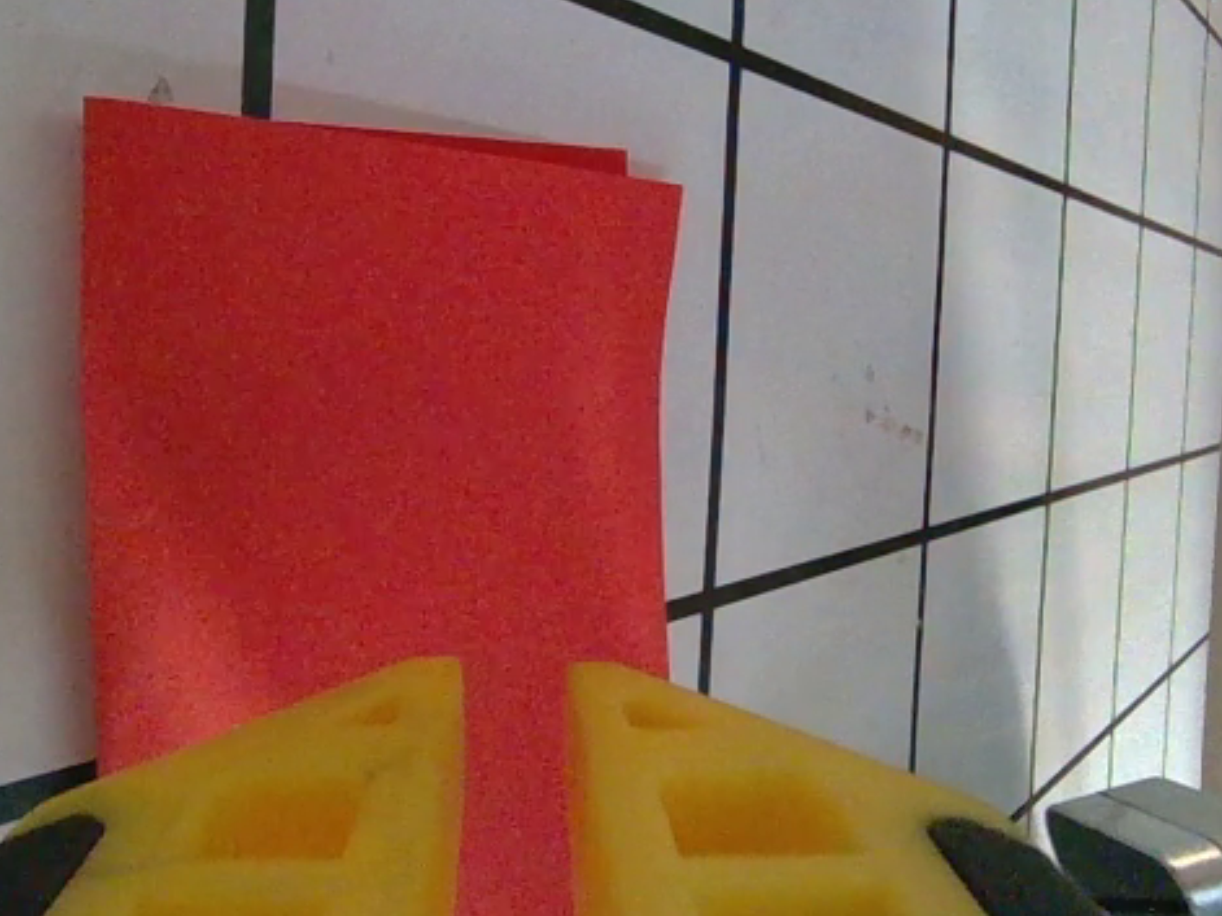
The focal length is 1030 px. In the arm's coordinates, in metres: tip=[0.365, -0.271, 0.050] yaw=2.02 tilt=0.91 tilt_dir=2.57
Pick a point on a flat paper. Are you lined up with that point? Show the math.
Flat paper: at (374, 437)
Spot straight below the gripper: (265, 620)
Error right in the picture ≈ 0.016 m
Error up in the picture ≈ 0.020 m
Picture right, in the arm's axes = (cos(yaw), sin(yaw)) = (cos(2.02), sin(2.02)) = (-0.434, 0.901)
Picture up, in the arm's axes = (-sin(yaw), cos(yaw)) = (-0.901, -0.434)
Move = error right × picture right + error up × picture up = 0.016 × (-0.434, 0.901) + 0.020 × (-0.901, -0.434) = (-0.025, 0.006) m
Goal = tip + move = (0.365, -0.271) + (-0.025, 0.006) = (0.340, -0.265) m
Distance to move = √((-0.025)² + 0.006²) = 0.026 m
Lined up (within 0.02 m)? 0.026 ≥ 0.02, so no
